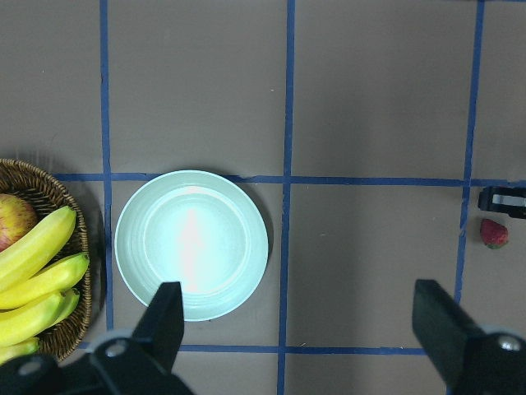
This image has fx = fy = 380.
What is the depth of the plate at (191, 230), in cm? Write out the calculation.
Real span ≈ 19.8 cm
Edge pixels: (120, 217), (264, 271)
Apparent span = √((264 − 120)² + (271 − 217)²) = 154 px
Distance = focal length × real span ÷ apparent span = 380 × 19.8 ÷ 154 = 48.9 cm
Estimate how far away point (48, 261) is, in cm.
46.7
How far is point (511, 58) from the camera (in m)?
0.49
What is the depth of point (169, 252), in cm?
51.7
